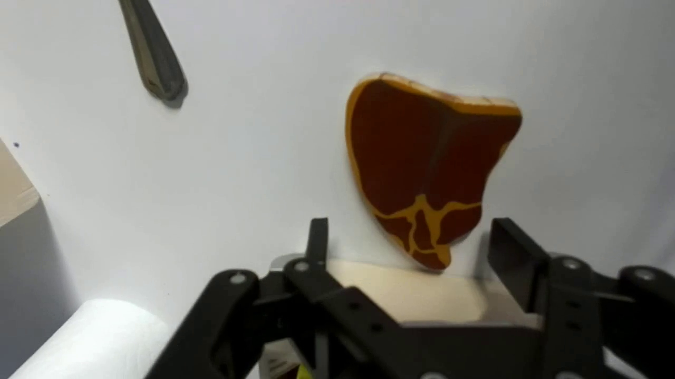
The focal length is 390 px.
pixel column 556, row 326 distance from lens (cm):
9
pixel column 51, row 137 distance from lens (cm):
19
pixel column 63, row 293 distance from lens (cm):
26
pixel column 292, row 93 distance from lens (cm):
16
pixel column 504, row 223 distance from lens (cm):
15
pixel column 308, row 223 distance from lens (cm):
20
